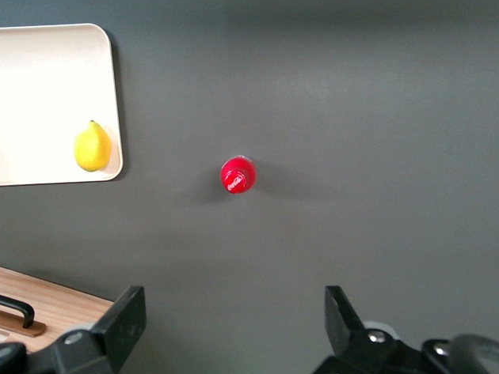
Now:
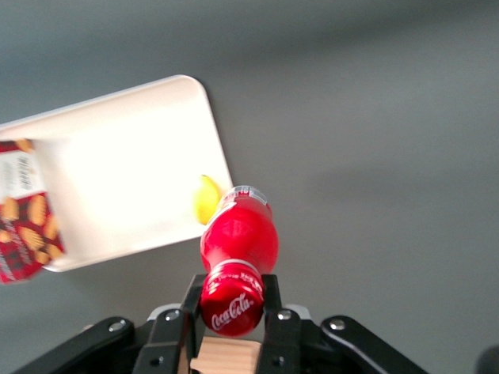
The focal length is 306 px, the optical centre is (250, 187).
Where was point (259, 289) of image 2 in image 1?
moved
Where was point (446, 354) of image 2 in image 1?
[300, 358]
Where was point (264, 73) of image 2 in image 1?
[170, 40]
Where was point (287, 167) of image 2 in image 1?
[175, 132]
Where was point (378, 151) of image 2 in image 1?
[263, 137]
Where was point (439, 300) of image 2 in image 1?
[301, 300]
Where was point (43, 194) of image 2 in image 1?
out of view
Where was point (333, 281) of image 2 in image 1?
[200, 256]
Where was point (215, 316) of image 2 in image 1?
moved
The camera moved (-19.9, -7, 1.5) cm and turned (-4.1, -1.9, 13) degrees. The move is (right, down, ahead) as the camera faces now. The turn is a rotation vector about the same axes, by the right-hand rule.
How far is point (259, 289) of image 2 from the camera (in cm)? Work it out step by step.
Match in image 1: it moved, so can't triangulate
Depth ≈ 12.5 cm
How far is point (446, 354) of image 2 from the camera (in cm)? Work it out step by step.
Match in image 1: (300, 358)
Lens distortion: small
With the camera's turn undone = (300, 358) rotated by (4.1, 1.9, -13) degrees = (342, 316)
Shift in x = 342 - 446 = -104 px
Pixels from centre = 342 - 250 = 92 px
Depth = (focal length * move right - pixels from centre * move ahead) / shift = (306 * (-19.9) - 92 * 1.5) / (-104) = (-6089.4 - 138) / (-104) = -6227.4 / (-104) = 59.9 cm
